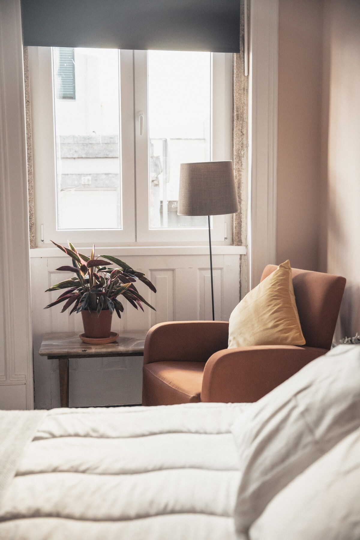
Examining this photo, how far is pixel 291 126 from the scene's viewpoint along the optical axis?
2.91 m

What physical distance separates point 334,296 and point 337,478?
143 cm

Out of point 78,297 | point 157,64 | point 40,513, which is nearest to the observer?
point 40,513

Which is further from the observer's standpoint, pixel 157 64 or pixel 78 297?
pixel 157 64

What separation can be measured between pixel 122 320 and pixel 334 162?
1635 mm

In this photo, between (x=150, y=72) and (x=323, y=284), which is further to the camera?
(x=150, y=72)

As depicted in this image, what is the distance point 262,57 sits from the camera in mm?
2826

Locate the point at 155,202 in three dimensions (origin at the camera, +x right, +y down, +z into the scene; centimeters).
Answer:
(-17, -45, 314)

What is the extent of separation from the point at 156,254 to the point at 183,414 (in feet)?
5.54

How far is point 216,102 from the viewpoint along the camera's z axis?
10.2 feet

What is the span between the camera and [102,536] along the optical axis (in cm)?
88

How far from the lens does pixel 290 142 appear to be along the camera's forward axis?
9.57 feet

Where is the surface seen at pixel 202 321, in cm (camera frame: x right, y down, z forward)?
(12, 29, 255)

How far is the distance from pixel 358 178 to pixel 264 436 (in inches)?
69.1

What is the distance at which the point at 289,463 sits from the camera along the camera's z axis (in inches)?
36.3

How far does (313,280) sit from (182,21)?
6.08ft

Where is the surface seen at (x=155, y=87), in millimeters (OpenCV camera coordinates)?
(-163, -1201, 3055)

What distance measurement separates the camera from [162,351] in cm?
246

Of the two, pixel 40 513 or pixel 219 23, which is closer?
pixel 40 513

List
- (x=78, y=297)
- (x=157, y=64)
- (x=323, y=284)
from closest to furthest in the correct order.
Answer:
(x=323, y=284) → (x=78, y=297) → (x=157, y=64)

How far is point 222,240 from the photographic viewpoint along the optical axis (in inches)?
125

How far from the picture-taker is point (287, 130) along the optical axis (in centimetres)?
291

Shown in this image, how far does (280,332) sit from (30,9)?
7.85 feet
